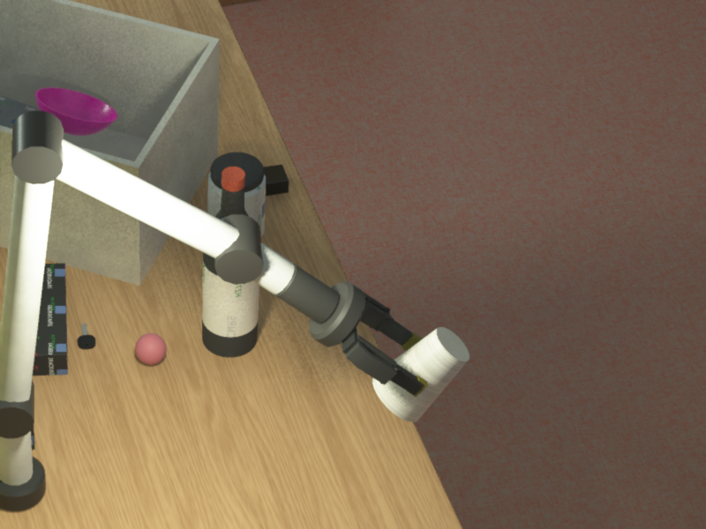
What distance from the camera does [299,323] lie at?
138.54 inches

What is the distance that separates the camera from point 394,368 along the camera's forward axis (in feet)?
10.159

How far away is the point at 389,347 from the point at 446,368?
1545 millimetres

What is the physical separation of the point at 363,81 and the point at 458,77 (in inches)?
7.86

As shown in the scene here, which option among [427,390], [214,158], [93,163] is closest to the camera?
[93,163]

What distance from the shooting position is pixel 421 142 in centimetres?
511.1

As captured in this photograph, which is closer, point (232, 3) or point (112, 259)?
point (112, 259)

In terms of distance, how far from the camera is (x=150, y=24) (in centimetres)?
363.1

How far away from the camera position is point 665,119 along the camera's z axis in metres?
5.201

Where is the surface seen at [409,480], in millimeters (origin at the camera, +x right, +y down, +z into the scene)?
(73, 282, 3318)

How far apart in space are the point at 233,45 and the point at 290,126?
1174 millimetres

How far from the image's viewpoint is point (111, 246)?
138.72 inches

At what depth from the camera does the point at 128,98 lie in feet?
12.258

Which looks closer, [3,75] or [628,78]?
[3,75]

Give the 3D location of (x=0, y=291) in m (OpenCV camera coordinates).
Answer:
(-0.491, 0.037, 3.535)

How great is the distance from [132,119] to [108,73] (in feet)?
0.278

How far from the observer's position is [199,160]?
3681 mm
